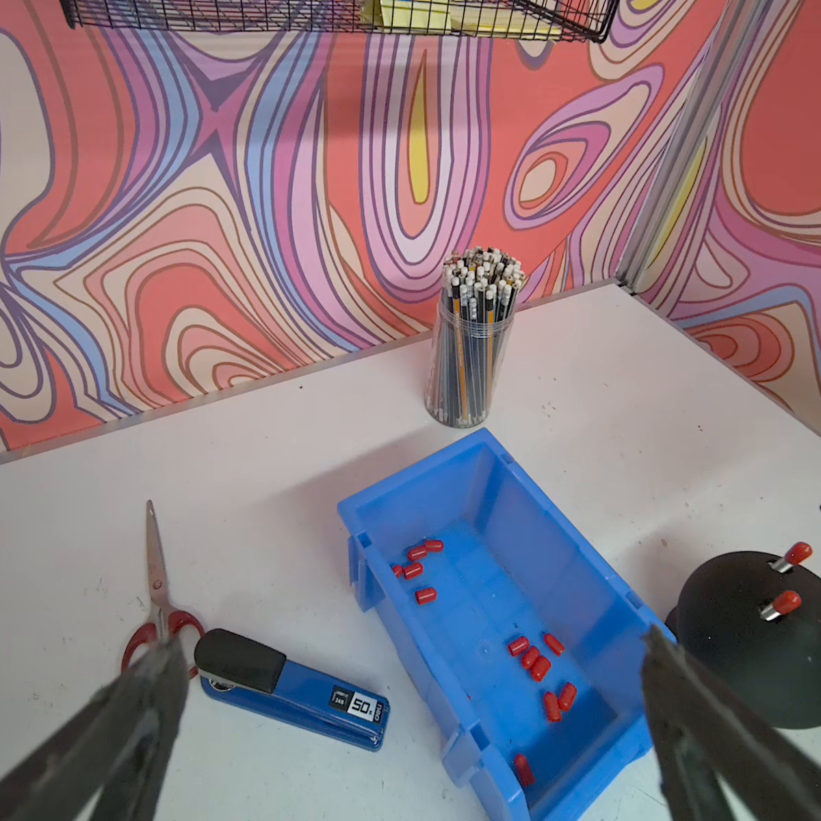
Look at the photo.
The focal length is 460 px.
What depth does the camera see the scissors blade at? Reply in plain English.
0.422 m, roughly.
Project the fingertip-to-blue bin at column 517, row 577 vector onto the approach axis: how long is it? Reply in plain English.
0.262 m forward.
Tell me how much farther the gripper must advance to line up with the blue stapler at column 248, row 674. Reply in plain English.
0.146 m along the approach axis.
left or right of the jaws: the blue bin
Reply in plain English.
Hmm, right.
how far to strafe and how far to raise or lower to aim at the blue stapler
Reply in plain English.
Jog 0.113 m left and 0.218 m down.
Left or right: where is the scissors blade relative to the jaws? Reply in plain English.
For the scissors blade, it's left.
